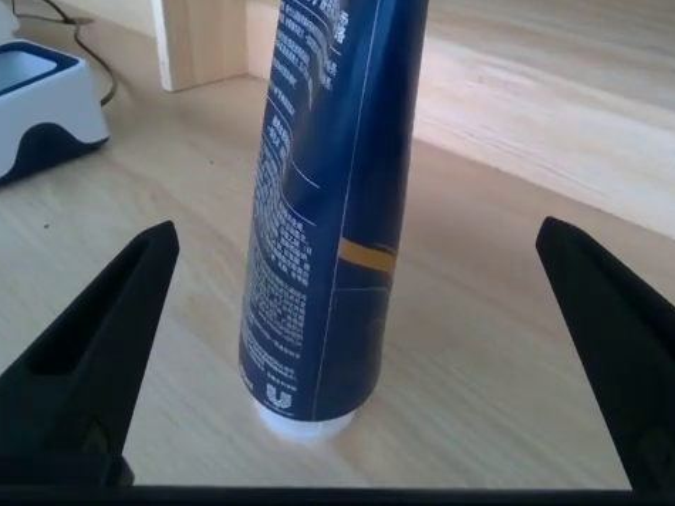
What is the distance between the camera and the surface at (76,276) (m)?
0.259
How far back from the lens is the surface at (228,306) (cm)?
25.0
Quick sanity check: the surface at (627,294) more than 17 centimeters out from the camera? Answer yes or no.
No
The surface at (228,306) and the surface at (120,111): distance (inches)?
11.4
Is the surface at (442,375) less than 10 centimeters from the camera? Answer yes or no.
No
